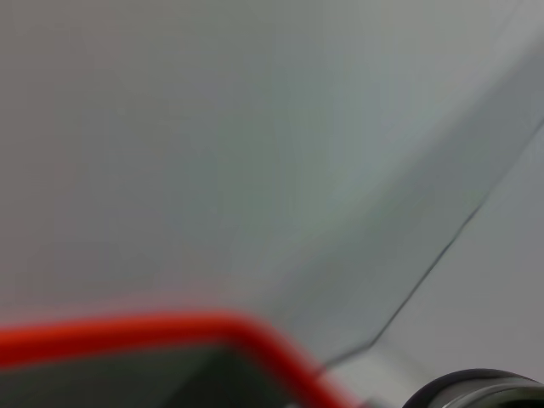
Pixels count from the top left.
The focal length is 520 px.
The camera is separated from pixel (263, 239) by 403 mm.
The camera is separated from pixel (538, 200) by 767 mm.
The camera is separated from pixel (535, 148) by 766 mm.
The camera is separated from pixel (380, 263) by 625 mm.
